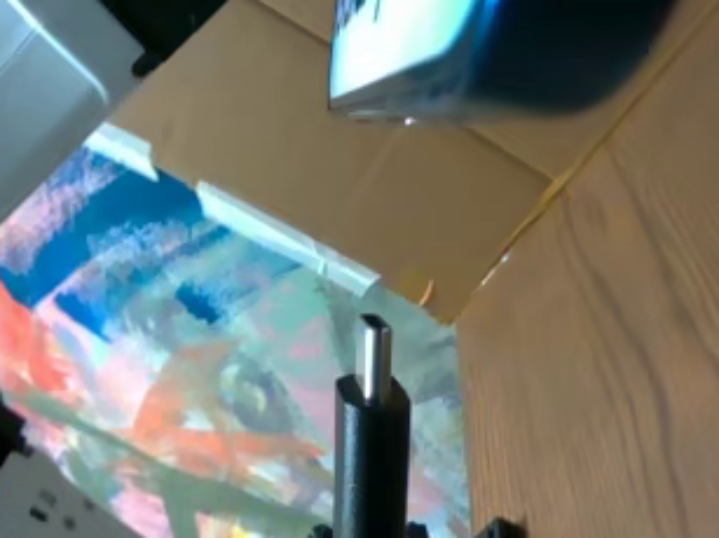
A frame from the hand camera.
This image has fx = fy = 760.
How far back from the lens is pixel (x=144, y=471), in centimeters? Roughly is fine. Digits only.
109
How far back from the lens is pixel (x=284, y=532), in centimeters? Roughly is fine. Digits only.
114
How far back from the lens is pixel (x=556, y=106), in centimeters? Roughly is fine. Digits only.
4
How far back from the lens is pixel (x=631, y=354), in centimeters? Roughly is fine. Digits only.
55
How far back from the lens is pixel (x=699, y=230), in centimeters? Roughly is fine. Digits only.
56
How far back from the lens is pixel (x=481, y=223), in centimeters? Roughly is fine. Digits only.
83
